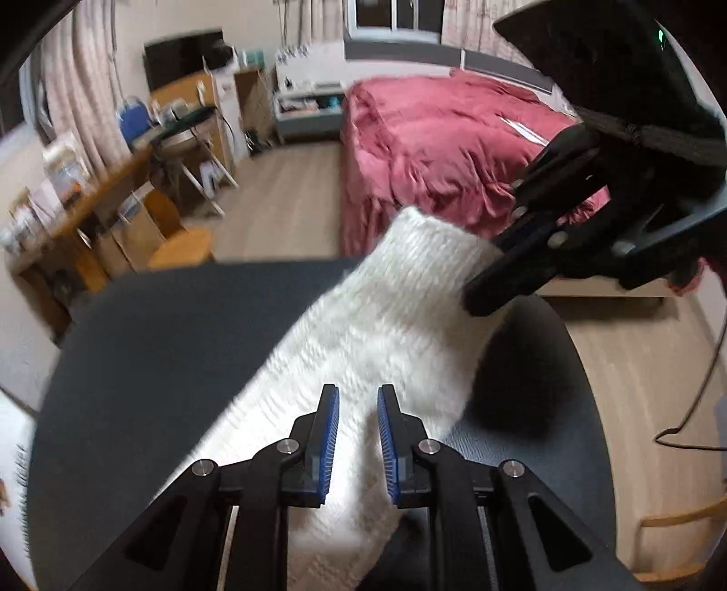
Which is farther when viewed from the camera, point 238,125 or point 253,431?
point 238,125

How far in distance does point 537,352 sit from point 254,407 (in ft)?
0.651

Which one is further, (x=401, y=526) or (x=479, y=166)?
(x=479, y=166)

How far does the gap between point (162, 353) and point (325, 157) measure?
5.881ft

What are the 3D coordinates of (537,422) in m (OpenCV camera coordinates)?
(0.118, 0.069, 0.147)

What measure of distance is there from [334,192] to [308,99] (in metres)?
1.092

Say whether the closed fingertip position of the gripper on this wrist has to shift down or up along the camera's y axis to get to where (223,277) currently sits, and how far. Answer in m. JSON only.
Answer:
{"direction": "up", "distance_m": 0.071}

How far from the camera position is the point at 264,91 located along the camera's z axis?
157.5 centimetres

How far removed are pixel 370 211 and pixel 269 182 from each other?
121.7 centimetres

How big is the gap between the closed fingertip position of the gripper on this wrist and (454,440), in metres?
0.069

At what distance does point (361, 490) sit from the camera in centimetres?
12.8

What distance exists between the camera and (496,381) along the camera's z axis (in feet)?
0.546

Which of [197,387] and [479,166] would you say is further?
[479,166]

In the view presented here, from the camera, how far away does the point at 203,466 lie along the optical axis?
6.4 centimetres

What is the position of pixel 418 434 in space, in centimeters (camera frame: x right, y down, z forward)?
(2.1, 4.0, 8.8)

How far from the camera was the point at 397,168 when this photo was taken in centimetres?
47.0

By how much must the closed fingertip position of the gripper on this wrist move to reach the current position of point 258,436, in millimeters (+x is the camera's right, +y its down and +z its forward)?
(-55, 31, 7)

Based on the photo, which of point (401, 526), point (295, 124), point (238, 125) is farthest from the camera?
point (295, 124)

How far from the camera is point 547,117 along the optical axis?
77.3 centimetres

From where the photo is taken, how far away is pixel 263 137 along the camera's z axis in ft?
6.059

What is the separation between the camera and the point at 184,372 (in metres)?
0.173

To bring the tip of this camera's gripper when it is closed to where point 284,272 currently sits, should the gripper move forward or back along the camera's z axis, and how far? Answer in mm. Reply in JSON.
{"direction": "forward", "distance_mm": 103}

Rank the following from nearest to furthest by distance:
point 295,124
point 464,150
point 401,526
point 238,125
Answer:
point 401,526 < point 464,150 < point 238,125 < point 295,124

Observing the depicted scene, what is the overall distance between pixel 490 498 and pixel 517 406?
0.114 meters

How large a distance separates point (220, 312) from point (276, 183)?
1.460 meters

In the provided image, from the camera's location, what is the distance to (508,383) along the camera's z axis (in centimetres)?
16.5

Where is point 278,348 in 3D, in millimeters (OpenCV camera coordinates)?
(-50, 20, 172)
